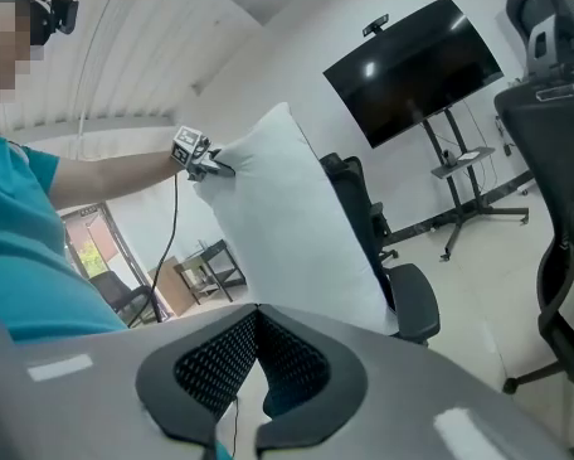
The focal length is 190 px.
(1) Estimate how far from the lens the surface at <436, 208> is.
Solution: 64.0 inches
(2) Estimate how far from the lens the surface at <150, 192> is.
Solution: 123.0 inches
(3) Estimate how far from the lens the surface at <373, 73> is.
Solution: 42.3 inches
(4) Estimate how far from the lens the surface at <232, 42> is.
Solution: 61.7 inches
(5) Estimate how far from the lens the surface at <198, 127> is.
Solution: 87.3 inches
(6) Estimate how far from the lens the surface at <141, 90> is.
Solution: 58.2 inches
